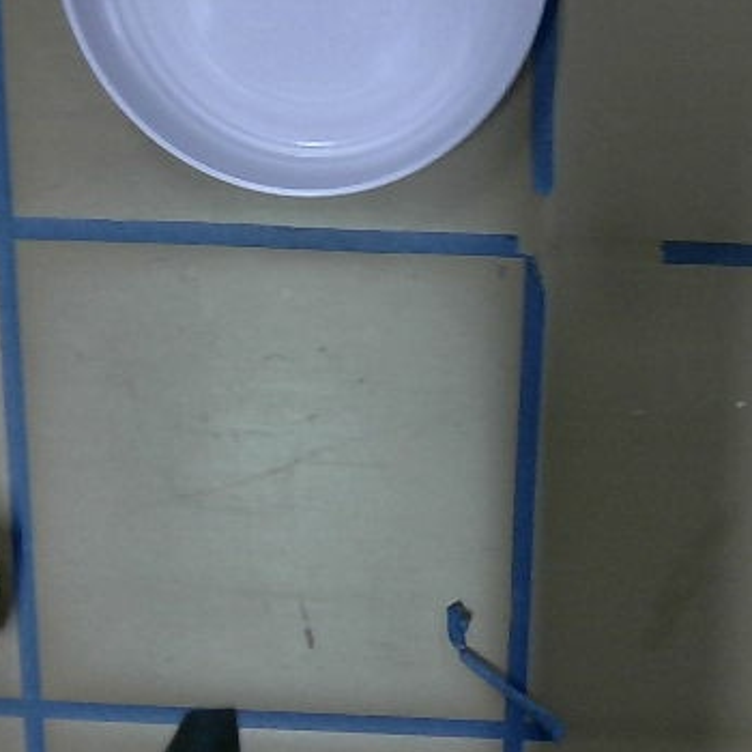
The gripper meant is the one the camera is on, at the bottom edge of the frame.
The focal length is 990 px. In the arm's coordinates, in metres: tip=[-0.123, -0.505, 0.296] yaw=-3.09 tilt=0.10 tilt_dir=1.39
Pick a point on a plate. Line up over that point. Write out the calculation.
Plate: at (306, 13)
Where the gripper would land: (514, 355)
Error right in the image: about -0.088 m
Error up in the image: about 0.149 m
Image right, in the arm's axes = (cos(yaw), sin(yaw)) = (cos(-3.09), sin(-3.09)) = (-0.999, -0.052)
Image up, in the arm's axes = (-sin(yaw), cos(yaw)) = (0.052, -0.999)
Move = error right * image right + error up * image up = -0.088 * (-0.999, -0.052) + 0.149 * (0.052, -0.999) = (0.096, -0.144) m
New position = tip + move = (-0.123, -0.505) + (0.096, -0.144) = (-0.027, -0.649) m
Distance to move = sqrt(0.096^2 + (-0.144)^2) = 0.173 m
Lined up to begin with (within 0.02 m)? 0.173 >= 0.02, so no
